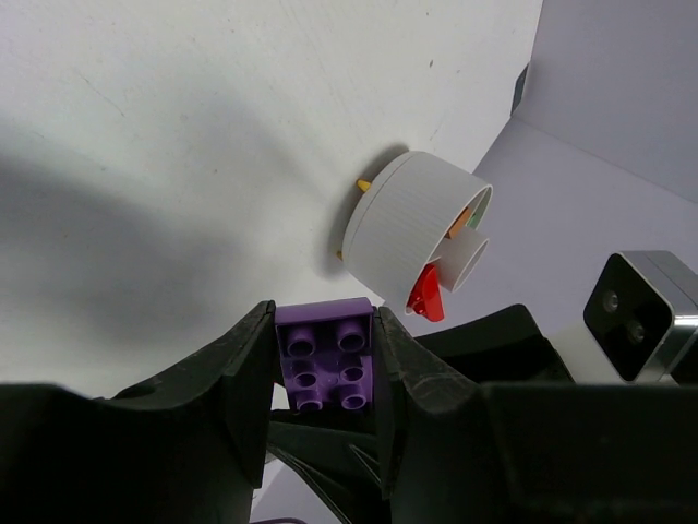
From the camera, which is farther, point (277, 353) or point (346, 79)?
point (346, 79)

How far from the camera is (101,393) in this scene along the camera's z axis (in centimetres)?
26.6

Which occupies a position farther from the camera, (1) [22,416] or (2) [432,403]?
(2) [432,403]

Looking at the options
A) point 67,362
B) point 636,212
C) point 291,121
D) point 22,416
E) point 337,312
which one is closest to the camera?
point 22,416

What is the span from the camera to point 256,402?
108 mm

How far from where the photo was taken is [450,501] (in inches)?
2.16

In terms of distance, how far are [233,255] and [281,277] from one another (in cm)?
8.4

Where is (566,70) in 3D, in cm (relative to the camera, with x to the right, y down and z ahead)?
(32.4, -28.1, 60.8)

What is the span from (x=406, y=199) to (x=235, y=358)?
0.963ft

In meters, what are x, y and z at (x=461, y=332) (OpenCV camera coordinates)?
(0.055, 0.030, 0.194)

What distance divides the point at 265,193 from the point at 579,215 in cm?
64.8

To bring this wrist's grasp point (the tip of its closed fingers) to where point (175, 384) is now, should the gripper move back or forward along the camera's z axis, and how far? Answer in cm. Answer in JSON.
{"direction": "back", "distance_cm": 7.1}

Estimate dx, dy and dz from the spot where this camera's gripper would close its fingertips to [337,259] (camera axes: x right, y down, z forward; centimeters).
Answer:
(0.2, -2.4, 30.9)

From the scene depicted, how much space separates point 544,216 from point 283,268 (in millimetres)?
567

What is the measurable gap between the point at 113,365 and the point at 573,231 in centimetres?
72.9

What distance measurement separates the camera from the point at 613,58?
0.541m

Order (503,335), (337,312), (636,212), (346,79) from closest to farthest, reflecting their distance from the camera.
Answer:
(337,312) → (503,335) → (346,79) → (636,212)

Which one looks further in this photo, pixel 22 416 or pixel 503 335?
pixel 503 335

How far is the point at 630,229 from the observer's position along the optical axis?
711mm

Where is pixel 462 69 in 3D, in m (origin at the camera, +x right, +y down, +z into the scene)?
(0.127, -0.203, 0.440)

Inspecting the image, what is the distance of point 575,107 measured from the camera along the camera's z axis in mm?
668

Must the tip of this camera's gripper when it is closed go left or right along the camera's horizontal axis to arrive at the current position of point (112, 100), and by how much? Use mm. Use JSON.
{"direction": "left", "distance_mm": 85}

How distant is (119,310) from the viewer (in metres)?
0.238

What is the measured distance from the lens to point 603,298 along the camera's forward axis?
0.628ft

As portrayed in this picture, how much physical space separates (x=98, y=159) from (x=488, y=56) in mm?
444

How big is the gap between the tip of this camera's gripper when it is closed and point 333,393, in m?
0.029

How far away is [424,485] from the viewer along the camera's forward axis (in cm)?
6.4
